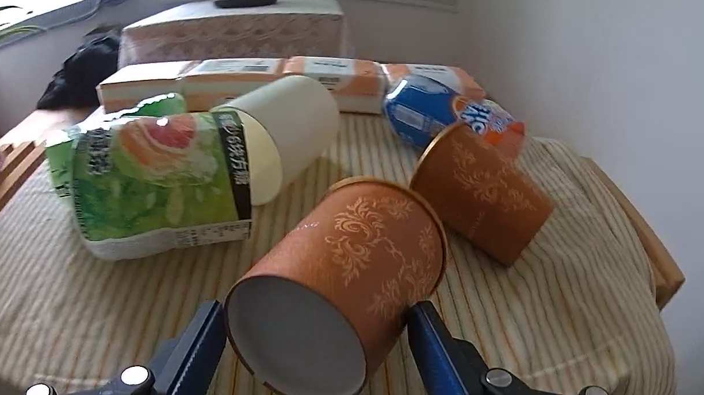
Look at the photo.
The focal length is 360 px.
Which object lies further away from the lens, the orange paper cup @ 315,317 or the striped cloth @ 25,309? The striped cloth.
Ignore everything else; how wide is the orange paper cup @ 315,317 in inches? 1.9 inches.
